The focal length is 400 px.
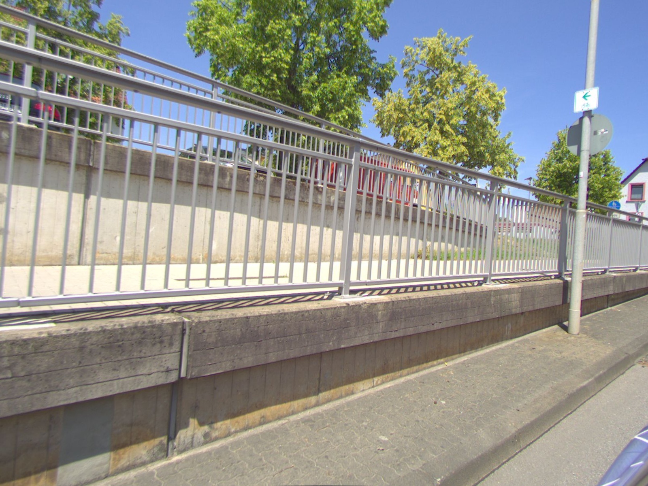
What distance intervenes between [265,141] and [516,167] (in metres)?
19.5

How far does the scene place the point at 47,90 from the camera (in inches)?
75.9

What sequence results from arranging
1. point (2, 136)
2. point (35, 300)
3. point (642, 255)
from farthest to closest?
point (642, 255) → point (2, 136) → point (35, 300)

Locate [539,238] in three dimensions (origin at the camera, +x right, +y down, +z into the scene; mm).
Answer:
(3125, -65, 5832)

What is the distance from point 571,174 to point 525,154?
1155 cm

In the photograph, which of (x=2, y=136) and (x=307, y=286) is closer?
(x=307, y=286)

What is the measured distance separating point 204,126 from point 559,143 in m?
31.9

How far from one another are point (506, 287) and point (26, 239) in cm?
579

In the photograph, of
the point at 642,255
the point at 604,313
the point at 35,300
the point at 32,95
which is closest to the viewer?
the point at 32,95

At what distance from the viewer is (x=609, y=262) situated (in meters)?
8.08

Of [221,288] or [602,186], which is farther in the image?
[602,186]

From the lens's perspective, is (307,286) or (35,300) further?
(307,286)

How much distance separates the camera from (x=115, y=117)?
7.14 ft

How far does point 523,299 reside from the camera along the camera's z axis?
515 cm

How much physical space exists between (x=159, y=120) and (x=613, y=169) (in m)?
31.3

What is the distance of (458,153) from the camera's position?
682 inches

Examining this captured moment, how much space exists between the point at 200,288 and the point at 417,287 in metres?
2.24

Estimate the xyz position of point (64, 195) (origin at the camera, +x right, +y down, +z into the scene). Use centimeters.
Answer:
(-326, -58, 505)

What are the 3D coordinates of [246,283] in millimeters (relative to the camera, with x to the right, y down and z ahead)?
(-747, 379, 3884)

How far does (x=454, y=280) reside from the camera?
505 centimetres

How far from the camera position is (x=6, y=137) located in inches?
180

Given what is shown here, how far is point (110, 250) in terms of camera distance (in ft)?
17.7

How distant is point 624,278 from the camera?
26.2 feet
